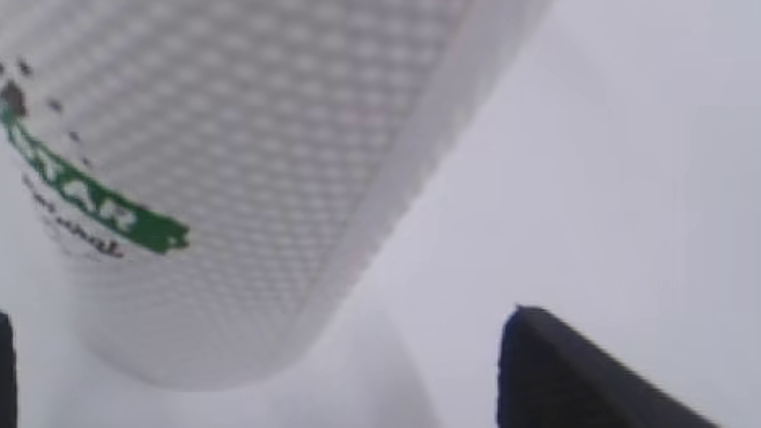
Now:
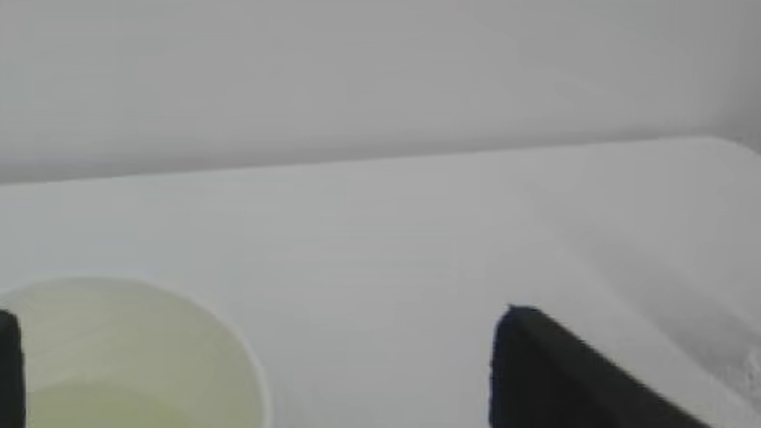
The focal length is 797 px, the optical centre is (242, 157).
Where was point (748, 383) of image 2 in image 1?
out of view
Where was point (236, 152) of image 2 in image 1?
out of view
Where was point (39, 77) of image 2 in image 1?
out of view
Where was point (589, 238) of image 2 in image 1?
out of view
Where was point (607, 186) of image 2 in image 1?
out of view
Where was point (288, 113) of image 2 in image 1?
out of view
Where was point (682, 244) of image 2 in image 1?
out of view
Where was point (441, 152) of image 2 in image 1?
out of view
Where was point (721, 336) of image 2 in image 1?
out of view
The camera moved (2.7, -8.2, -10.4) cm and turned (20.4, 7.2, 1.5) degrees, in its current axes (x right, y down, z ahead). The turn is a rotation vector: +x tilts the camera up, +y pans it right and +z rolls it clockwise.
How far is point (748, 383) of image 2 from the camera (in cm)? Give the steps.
Match in image 1: out of view, so can't triangulate
Estimated depth ≈ 43.7 cm
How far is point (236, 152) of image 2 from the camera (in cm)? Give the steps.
Match in image 1: out of view, so can't triangulate
Estimated depth ≈ 55.1 cm
